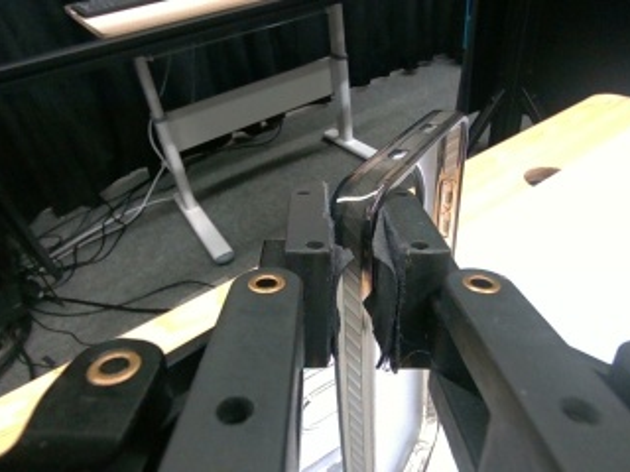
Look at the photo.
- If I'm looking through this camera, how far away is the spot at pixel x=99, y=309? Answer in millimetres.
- 1334 millimetres
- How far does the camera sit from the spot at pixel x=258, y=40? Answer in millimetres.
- 1853 millimetres
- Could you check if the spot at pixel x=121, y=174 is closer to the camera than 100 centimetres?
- Nope
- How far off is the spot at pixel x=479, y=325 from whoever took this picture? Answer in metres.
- 0.067 metres
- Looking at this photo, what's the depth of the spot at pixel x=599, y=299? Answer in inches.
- 11.6 inches
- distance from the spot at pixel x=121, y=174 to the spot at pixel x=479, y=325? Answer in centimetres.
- 200.4 centimetres
